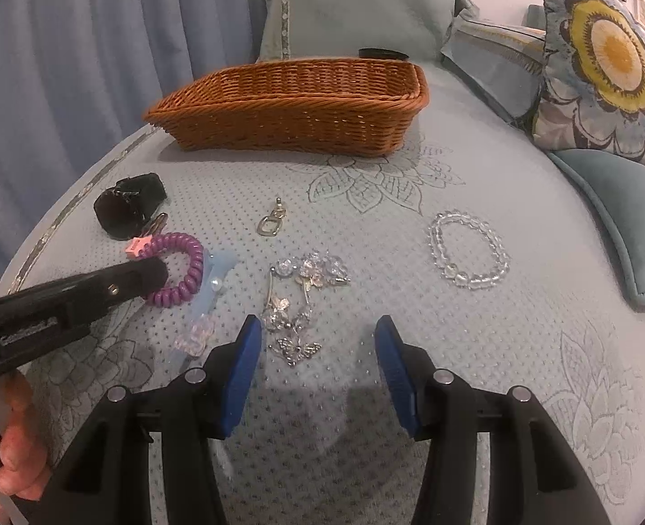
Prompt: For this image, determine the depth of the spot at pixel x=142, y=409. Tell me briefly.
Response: Roughly 5.8 centimetres from the viewpoint.

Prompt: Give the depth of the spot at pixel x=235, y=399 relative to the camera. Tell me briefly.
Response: Close to 7.3 centimetres.

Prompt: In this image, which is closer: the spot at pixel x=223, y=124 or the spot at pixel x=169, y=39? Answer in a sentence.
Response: The closer one is the spot at pixel x=223, y=124.

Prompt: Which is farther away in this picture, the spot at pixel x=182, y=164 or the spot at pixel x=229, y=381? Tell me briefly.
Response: Farther: the spot at pixel x=182, y=164

